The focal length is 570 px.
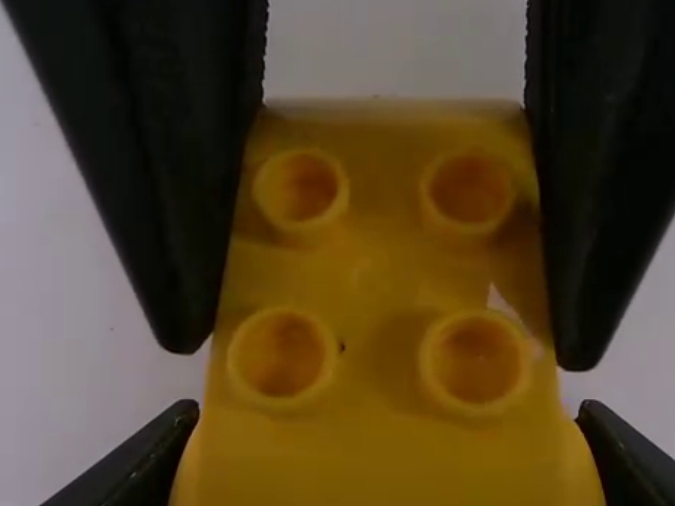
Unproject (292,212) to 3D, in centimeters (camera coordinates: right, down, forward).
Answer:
(-0.5, -0.5, 6.4)

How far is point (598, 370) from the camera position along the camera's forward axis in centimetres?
10.5

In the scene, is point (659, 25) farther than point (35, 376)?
No

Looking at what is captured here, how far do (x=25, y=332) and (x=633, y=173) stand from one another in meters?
0.116

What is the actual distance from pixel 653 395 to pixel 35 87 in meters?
0.155

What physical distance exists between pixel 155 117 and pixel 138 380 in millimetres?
78

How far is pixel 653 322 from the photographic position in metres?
0.107

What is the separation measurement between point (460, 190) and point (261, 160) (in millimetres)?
23

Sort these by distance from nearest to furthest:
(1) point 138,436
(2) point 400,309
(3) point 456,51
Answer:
(2) point 400,309
(1) point 138,436
(3) point 456,51

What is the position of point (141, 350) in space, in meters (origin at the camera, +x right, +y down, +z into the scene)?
(-0.038, 0.019, 0.115)

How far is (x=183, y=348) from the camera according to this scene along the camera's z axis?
0.206 ft

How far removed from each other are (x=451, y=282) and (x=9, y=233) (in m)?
0.108

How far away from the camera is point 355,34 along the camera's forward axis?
0.142 metres

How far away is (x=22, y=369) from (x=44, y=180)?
0.140 ft

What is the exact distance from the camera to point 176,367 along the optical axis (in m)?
0.112

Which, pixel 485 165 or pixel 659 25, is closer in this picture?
pixel 659 25

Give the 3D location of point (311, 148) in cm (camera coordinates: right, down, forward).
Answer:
(-0.3, -1.2, 6.4)

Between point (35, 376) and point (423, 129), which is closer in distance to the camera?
point (423, 129)

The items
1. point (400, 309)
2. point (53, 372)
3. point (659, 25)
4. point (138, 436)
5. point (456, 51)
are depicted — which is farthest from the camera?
point (456, 51)

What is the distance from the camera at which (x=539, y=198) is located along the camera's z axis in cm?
6.2

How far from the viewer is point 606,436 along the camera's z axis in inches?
3.06

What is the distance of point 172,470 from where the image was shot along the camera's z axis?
3.21 inches

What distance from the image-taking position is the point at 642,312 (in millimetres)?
108
